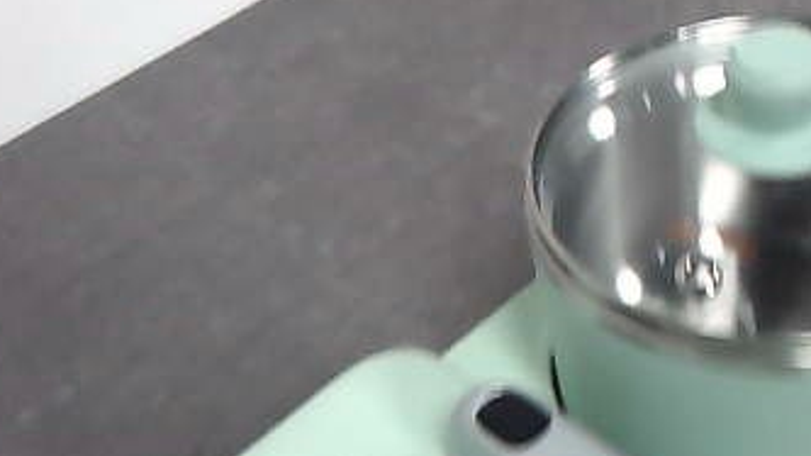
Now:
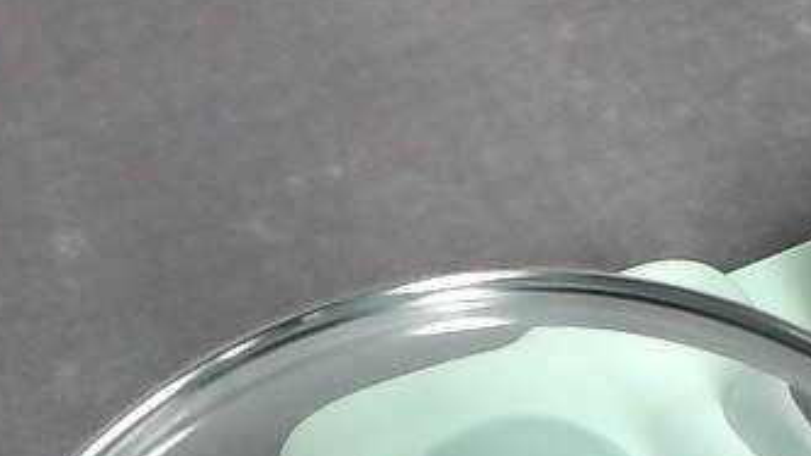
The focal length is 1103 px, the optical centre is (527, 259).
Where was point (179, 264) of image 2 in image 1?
out of view
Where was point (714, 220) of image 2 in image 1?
[444, 313]
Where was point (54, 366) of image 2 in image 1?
out of view
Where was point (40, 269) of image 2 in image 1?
out of view
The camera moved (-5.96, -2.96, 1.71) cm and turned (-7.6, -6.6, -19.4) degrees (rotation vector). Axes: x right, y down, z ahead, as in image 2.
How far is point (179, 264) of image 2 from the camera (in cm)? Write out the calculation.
Match in image 1: out of view, so can't triangulate
Depth ≈ 48.0 cm
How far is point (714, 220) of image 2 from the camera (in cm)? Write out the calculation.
Match in image 1: (444, 313)
Lens distortion: small
Without the rotation = (444, 313) rotated by (7.6, 6.6, 19.4) degrees = (580, 160)
Shift in x = 580 − 714 = -134 px
Pixels from centre = 580 − 527 = 53 px
Depth = (focal length × move right − pixels from centre × move ahead) / shift = (1103 × (-5.96) − 53 × 1.71) / (-134) = (-6573.88 − 90.63) / (-134) = -6664.51 / (-134) = 49.7 cm
